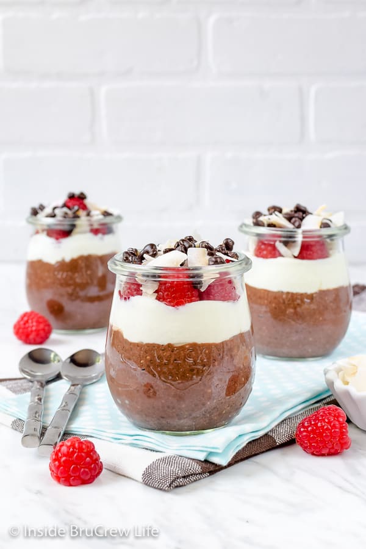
**Along the optical axis, what's the offset from the metal spoon at column 78, row 378 to the point at column 102, row 235? Measure in centimeters. Just the number.**
12.8

**please estimate depth for the raspberry at column 75, row 462
Measure in centimeters. Just the number.**
48.2

**Is distance camera to the fresh raspberry on table at column 324, row 432 smaller than 40 centimeters?**
no

**Which one is less deep in the scene, the layered parfait dessert at column 180, row 335 or the point at column 255, row 291?**
layered parfait dessert at column 180, row 335

**Camera-to-coconut flake at column 169, row 259 range? Measure in centimeters. Just the number.**
52.1

**Camera-to-point at column 276, row 243 range? Measure in centimeters. Just the number.**
63.8

**does the camera sit more than 90 centimeters from the point at column 271, row 315**
no

